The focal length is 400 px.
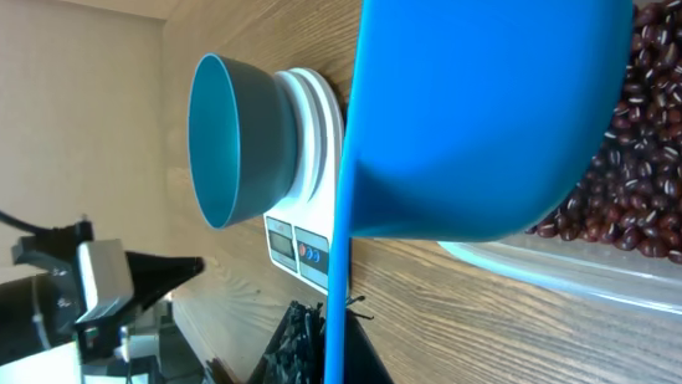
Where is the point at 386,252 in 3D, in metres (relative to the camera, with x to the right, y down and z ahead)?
(0.038, 0.050, 0.337)

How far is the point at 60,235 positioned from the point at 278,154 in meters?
0.163

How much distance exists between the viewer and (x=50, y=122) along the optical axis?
0.943 metres

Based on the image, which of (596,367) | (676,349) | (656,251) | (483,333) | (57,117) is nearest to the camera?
(656,251)

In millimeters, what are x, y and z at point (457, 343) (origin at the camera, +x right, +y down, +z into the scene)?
(80, 104, 281)

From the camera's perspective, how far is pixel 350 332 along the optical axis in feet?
0.258

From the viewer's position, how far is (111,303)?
0.243 metres

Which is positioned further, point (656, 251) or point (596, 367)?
point (596, 367)

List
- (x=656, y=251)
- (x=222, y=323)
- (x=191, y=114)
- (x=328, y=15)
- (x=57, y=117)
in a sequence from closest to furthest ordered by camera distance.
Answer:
(x=656, y=251), (x=328, y=15), (x=191, y=114), (x=222, y=323), (x=57, y=117)

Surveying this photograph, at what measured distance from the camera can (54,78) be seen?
3.065 ft

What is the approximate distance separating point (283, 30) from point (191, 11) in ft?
1.498

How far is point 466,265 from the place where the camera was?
270 millimetres

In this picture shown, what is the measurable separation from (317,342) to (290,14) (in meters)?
0.451

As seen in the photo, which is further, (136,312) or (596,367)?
(136,312)

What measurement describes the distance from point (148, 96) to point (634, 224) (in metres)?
1.148

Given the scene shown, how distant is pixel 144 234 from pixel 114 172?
19.1cm

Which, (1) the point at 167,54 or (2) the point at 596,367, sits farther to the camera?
(1) the point at 167,54

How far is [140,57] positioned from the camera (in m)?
1.044

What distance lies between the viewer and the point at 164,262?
1.067 feet

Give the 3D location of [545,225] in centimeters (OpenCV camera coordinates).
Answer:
(9.3, 1.5, 18.6)

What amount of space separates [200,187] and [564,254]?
0.365 meters

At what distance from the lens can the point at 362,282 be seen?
370 mm

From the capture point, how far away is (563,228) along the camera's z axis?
18.2 cm
